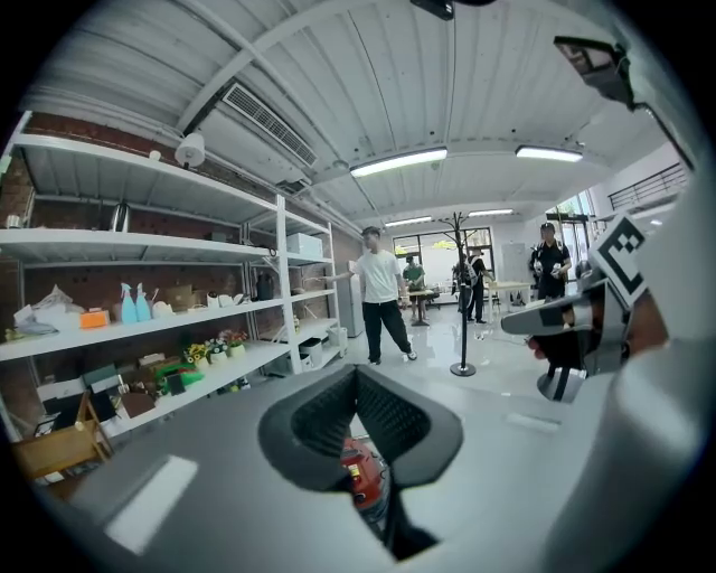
### So how far away from us is the surface at 492,222 in this picture (feet)? No need to be exact. Leave out the unit.
15

### I'm trying to tell which is farther from the camera, the surface at 270,174 or the surface at 479,315.
surface at 479,315

### So which is further, the surface at 412,182 or the surface at 465,308?
surface at 412,182

### What's the range from the camera to the surface at 375,299 (feet)? No need to be exact. Leave out the unit.
7

### The surface at 332,347 — depth (feet)? No need to be exact. Leave out the unit.
8

### Between the surface at 270,174 and the surface at 492,222, how far is it (feet)? No need to be exact. Leave out the unit.
21

